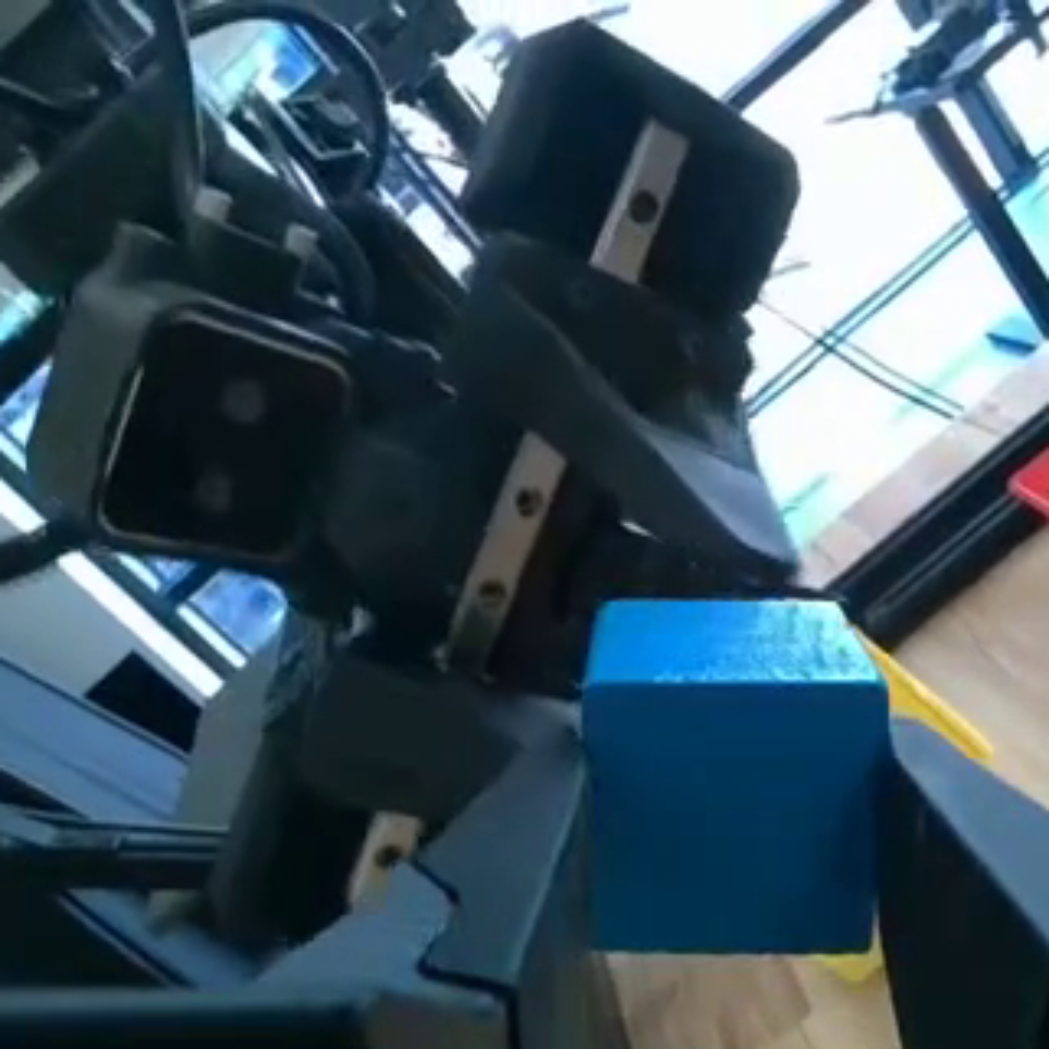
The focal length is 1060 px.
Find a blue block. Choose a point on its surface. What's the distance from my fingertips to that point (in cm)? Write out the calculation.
Where the fingertips would meet: pixel (726, 769), depth ≈ 10.9 cm
Blue block: pixel (736, 707), depth ≈ 10.2 cm
Ahead = object depth − fingertip depth = 10.2 − 10.9 = -0.7 cm
Right of the fingertips ≈ 0.0 cm
Down from the fingertips ≈ -0.7 cm
Total distance = √(ahead² + right² + down²) = √((-0.7)² + 0.0² + (-0.7)²) = 1.0 cm
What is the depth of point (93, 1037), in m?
0.036
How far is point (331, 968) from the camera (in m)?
0.061
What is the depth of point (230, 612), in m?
3.652
